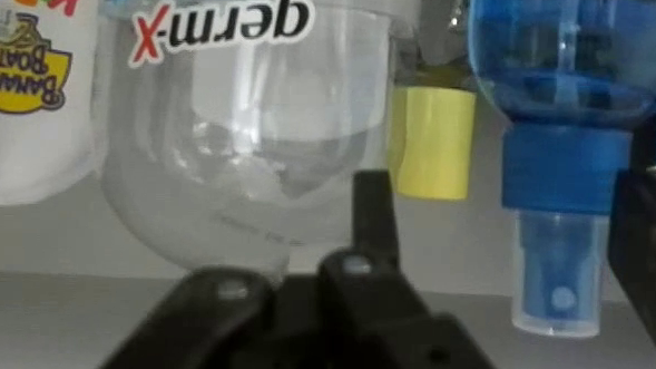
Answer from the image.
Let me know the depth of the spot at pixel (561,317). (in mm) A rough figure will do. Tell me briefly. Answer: Depth: 166 millimeters.
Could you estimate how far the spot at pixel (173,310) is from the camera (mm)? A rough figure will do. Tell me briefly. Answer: About 114 millimeters from the camera.
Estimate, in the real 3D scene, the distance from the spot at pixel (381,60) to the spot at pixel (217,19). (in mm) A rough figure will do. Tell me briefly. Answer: Approximately 46 millimeters.
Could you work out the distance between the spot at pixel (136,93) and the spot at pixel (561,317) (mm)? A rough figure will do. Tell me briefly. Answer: 126 millimeters
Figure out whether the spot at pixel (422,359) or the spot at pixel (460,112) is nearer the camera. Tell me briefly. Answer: I'd say the spot at pixel (422,359).
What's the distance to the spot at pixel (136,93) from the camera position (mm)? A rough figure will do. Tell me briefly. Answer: Estimated at 223 millimeters.
